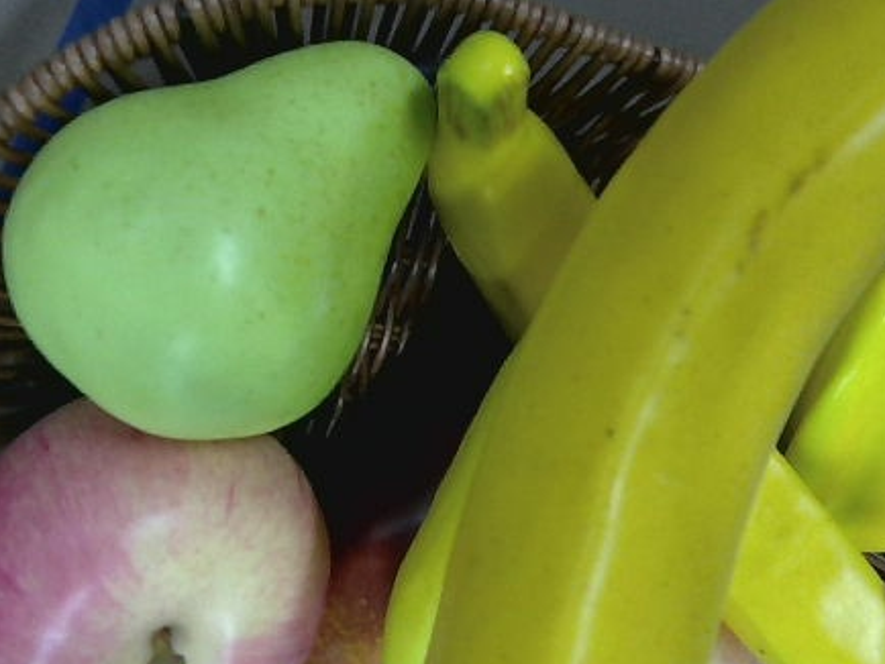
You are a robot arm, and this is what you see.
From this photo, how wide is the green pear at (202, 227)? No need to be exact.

7 cm

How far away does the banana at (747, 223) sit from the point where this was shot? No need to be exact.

10 cm

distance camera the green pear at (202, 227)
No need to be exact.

17 cm

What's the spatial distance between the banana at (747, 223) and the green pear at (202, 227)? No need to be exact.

10 cm

